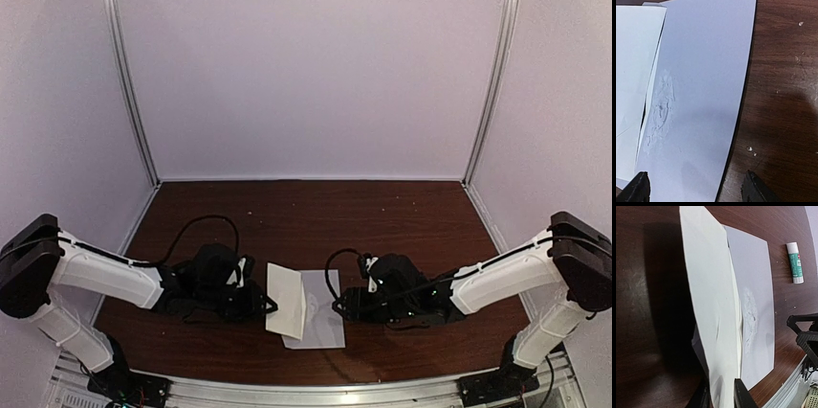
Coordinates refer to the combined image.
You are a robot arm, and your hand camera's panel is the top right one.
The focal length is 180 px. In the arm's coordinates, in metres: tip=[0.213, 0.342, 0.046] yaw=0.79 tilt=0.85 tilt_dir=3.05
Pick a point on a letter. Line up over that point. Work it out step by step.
Letter: at (617, 91)
Going straight down, the gripper lands at: (724, 169)
Gap right in the picture ≈ -0.105 m
Gap up in the picture ≈ 0.065 m
Picture right, in the arm's axes = (cos(yaw), sin(yaw)) = (cos(0.79), sin(0.79)) = (0.704, 0.710)
Picture up, in the arm's axes = (-sin(yaw), cos(yaw)) = (-0.710, 0.704)
Move = gap right × picture right + gap up × picture up = -0.105 × (0.704, 0.710) + 0.065 × (-0.710, 0.704) = (-0.120, -0.029) m
Goal = tip + move = (0.213, 0.342) + (-0.120, -0.029) = (0.093, 0.313) m
Length of the move = √((-0.120)² + (-0.029)²) = 0.123 m
Lined up before the move (within 0.02 m)? 0.123 ≥ 0.02, so no
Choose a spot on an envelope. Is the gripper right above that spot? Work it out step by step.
Envelope: at (701, 76)
Going straight down, the gripper lands at: (724, 169)
Gap right in the picture ≈ -0.017 m
Gap up in the picture ≈ 0.070 m
Picture right, in the arm's axes = (cos(yaw), sin(yaw)) = (cos(0.79), sin(0.79)) = (0.704, 0.710)
Picture up, in the arm's axes = (-sin(yaw), cos(yaw)) = (-0.710, 0.704)
Move = gap right × picture right + gap up × picture up = -0.017 × (0.704, 0.710) + 0.070 × (-0.710, 0.704) = (-0.062, 0.037) m
Goal = tip + move = (0.213, 0.342) + (-0.062, 0.037) = (0.151, 0.379) m
Length of the move = √((-0.062)² + 0.037²) = 0.072 m
Lined up (within 0.02 m)? 0.072 ≥ 0.02, so no
